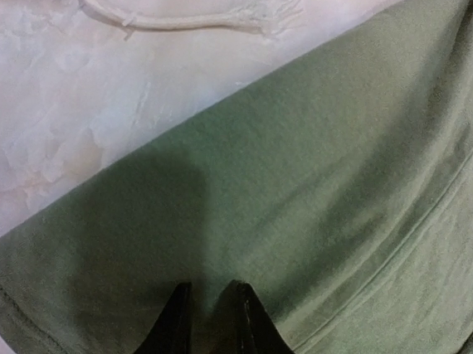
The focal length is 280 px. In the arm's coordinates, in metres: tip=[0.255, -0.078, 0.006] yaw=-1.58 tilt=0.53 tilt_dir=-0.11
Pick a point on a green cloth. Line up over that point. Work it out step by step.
Green cloth: at (323, 188)
Going straight down, the gripper lands at: (213, 296)
Gap right in the picture ~ 0.043 m
Gap up in the picture ~ 0.039 m
Picture right, in the arm's axes = (cos(yaw), sin(yaw)) = (cos(-1.58), sin(-1.58)) = (-0.009, -1.000)
Picture up, in the arm's axes = (-sin(yaw), cos(yaw)) = (1.000, -0.009)
Move = gap right * picture right + gap up * picture up = 0.043 * (-0.009, -1.000) + 0.039 * (1.000, -0.009) = (0.039, -0.043) m
New position = tip + move = (0.255, -0.078) + (0.039, -0.043) = (0.294, -0.121) m
Length of the move = sqrt(0.039**2 + (-0.043)**2) = 0.058 m
Lined up before the move (within 0.02 m)? 0.058 >= 0.02, so no
